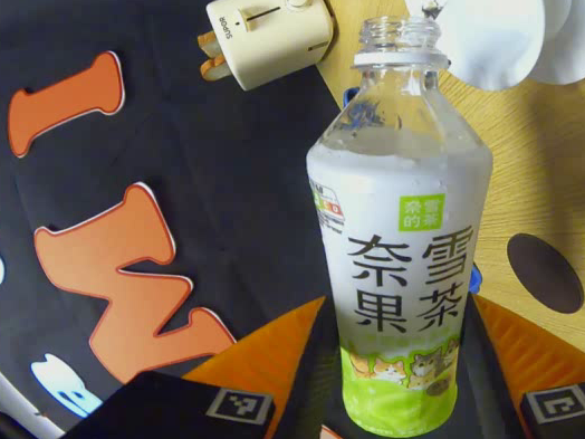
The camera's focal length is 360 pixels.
Operator: What's the depth to the spot at pixel (368, 283)? I need it in cm. A rough figure will do.
Robot: around 10 cm
Operator: Can you tell me whether the spot at pixel (405, 185) or the spot at pixel (559, 325) is closer to the camera?
Robot: the spot at pixel (405, 185)
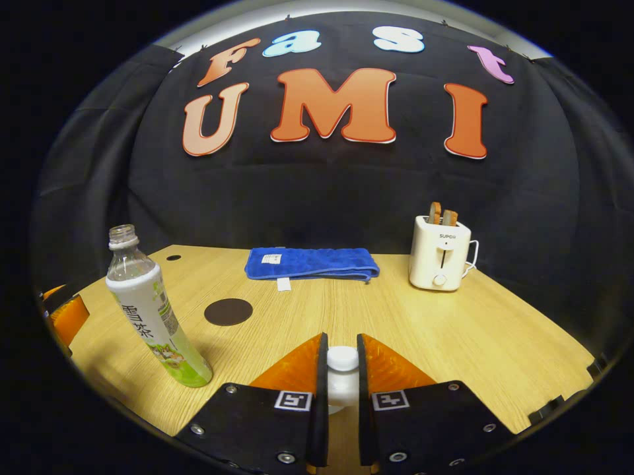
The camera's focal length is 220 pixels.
Operator: What's the depth to the spot at pixel (347, 158)? I need it in cm. A rough figure will do.
Robot: around 58 cm
Operator: Can you tell me whether the spot at pixel (273, 340) or the spot at pixel (259, 125) is closer to the camera?
Robot: the spot at pixel (273, 340)
